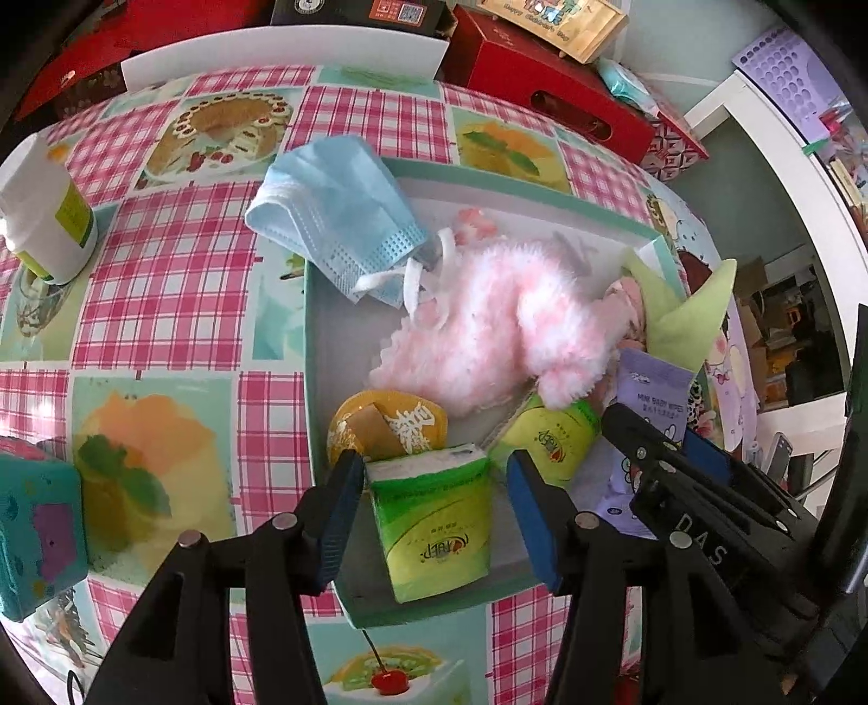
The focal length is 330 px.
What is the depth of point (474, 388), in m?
0.144
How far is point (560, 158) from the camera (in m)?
0.261
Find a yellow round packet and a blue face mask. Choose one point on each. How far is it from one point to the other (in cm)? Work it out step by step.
Yellow round packet: at (380, 428), depth: about 13.0 cm
Blue face mask: at (336, 212), depth: about 13.2 cm
Gap in the image plane: about 9.6 cm
Depth gap = 13.2 - 13.0 = 0.2 cm
Total distance = sqrt(gap in the image plane^2 + depth gap^2) = sqrt(9.6^2 + 0.2^2) = 9.6 cm
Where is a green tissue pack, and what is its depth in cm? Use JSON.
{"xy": [436, 520], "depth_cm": 11.7}
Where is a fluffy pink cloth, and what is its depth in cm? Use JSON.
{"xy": [489, 326], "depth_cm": 13.9}
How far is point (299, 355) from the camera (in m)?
0.154
